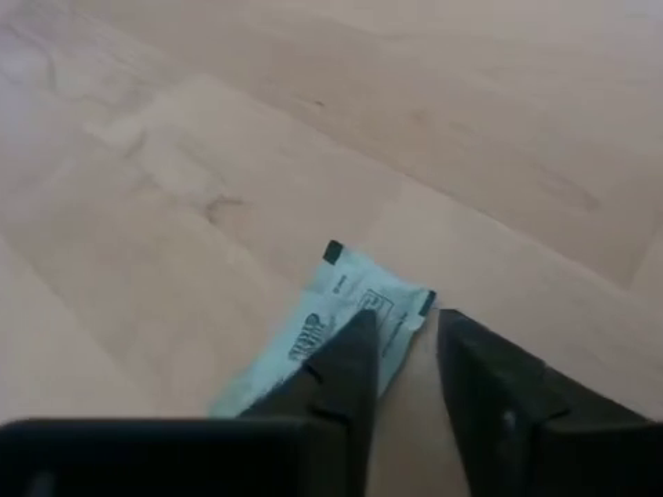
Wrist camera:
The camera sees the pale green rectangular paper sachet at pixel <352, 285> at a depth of 10.4 centimeters.
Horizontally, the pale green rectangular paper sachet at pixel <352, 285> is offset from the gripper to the left.
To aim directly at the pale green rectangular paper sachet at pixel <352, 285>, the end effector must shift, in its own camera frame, up.
